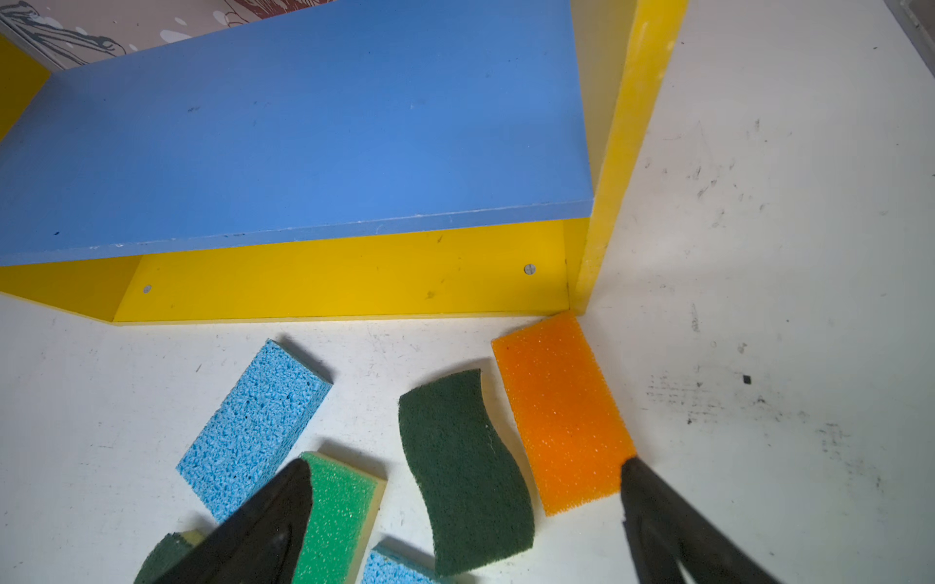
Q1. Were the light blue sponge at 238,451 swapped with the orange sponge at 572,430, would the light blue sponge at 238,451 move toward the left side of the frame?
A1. no

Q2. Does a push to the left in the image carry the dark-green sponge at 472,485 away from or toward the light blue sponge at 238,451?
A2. toward

